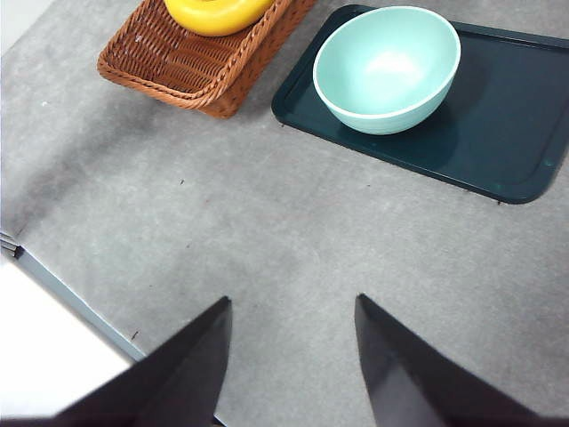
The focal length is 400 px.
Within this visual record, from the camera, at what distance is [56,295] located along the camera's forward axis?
0.417 metres

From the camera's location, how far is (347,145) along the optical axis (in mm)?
379

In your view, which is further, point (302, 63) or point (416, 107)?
point (302, 63)

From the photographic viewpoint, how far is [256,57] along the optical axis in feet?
1.393

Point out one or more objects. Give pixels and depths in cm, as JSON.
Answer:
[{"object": "bowl", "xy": [389, 67], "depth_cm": 38.4}, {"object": "tray", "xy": [498, 134], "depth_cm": 33.5}]

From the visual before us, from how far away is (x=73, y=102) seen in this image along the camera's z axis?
0.549 m

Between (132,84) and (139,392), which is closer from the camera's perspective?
(139,392)

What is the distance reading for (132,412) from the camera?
6.8 cm

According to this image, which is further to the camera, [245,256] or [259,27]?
[259,27]

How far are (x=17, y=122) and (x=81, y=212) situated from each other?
0.231 metres

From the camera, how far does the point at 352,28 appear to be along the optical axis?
1.206 feet

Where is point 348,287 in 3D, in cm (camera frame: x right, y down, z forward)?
(4.6, 6.1, 32.2)

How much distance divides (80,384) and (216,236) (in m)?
0.178

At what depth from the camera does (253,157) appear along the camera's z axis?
16.15 inches

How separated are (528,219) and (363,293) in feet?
0.445

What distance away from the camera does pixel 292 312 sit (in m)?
0.328

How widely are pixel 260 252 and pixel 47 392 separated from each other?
0.236 metres

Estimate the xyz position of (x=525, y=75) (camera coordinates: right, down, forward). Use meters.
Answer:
(0.204, -0.120, 0.350)
